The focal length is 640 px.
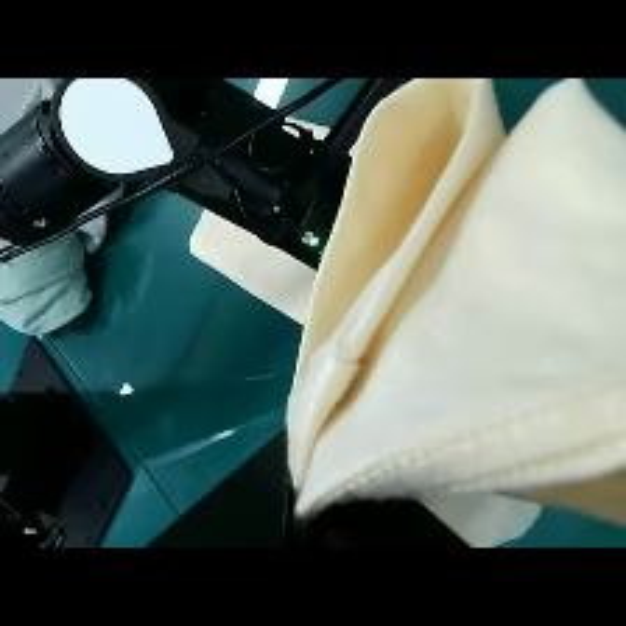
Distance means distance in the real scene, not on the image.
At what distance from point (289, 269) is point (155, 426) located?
0.247 metres

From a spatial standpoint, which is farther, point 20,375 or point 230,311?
point 20,375

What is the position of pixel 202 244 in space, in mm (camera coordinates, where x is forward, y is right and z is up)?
(575, -62, 93)

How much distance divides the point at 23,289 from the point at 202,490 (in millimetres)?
298

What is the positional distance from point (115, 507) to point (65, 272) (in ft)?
0.869

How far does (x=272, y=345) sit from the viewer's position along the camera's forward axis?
55.5 centimetres

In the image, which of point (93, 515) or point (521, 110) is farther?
point (93, 515)

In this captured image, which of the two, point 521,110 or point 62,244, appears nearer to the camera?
point 521,110

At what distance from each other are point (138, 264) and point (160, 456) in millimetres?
208

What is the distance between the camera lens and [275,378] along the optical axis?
553 mm

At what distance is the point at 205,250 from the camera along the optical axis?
572mm

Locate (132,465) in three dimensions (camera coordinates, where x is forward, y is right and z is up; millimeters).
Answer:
(693, -150, -127)

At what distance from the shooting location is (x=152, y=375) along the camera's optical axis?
0.674m

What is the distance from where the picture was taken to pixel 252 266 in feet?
1.787

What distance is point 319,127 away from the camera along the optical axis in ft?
1.679

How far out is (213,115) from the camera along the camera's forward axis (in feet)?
1.100

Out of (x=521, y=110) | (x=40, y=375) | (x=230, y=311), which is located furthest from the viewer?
(x=40, y=375)

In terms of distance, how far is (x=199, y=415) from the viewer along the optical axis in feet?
2.039

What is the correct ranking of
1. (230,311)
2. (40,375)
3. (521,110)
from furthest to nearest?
(40,375) → (230,311) → (521,110)

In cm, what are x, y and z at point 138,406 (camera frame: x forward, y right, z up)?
(69.0, -14.4, -6.3)

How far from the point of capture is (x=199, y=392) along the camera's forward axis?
2.040 ft

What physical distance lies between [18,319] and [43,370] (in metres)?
0.114

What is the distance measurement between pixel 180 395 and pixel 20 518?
258 mm
